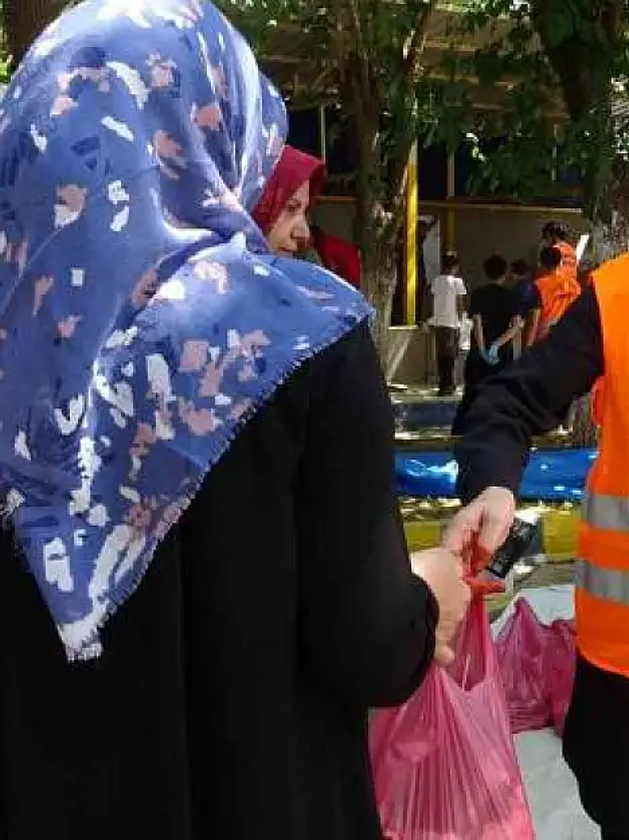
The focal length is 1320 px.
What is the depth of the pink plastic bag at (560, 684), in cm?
367.4
